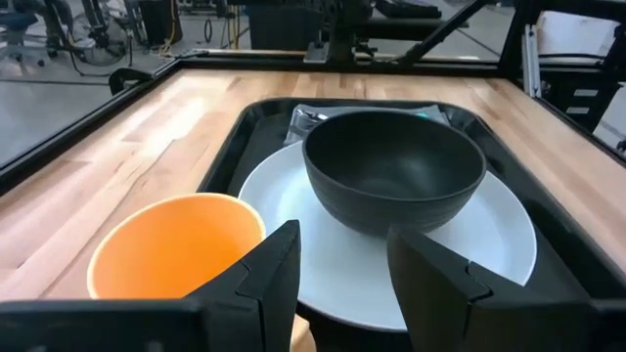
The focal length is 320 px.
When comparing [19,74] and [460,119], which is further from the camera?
[19,74]

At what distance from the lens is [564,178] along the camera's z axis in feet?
1.23

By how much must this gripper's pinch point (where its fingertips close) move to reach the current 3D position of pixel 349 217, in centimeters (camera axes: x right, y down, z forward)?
(1.7, 1.2, 14.3)

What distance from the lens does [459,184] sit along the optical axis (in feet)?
0.92

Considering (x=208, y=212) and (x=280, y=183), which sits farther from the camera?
(x=280, y=183)

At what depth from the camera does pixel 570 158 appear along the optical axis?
16.20 inches

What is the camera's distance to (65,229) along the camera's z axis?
0.986 feet

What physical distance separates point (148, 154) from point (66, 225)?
12.5 cm

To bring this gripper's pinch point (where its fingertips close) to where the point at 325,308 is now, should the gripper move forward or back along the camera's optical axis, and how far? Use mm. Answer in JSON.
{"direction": "forward", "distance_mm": 113}

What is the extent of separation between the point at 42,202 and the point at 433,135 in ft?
1.35

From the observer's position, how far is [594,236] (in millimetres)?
297

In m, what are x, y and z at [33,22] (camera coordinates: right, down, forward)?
(-2.897, -1.613, 3.226)

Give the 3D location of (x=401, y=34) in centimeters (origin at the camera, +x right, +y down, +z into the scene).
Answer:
(24.7, -41.7, 90.9)

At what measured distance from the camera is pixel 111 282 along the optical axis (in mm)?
159

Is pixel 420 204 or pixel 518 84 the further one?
pixel 518 84

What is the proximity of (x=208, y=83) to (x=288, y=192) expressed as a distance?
16.02 inches

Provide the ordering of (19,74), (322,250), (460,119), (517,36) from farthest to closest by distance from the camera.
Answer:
(19,74)
(517,36)
(460,119)
(322,250)

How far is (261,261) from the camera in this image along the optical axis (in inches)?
2.92

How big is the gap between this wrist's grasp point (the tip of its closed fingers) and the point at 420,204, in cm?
13.5

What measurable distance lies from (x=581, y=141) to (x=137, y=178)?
598 millimetres

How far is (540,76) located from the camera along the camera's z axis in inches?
26.41

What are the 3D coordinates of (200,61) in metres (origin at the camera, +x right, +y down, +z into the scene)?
(-0.261, -0.266, 0.711)

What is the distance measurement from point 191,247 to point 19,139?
265.8 centimetres

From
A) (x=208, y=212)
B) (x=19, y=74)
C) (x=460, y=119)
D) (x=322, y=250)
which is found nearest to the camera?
(x=208, y=212)

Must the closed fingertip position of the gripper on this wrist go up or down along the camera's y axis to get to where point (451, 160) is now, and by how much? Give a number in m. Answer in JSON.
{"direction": "up", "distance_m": 0.036}

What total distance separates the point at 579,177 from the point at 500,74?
0.39 meters

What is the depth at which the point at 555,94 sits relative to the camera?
68.5 centimetres
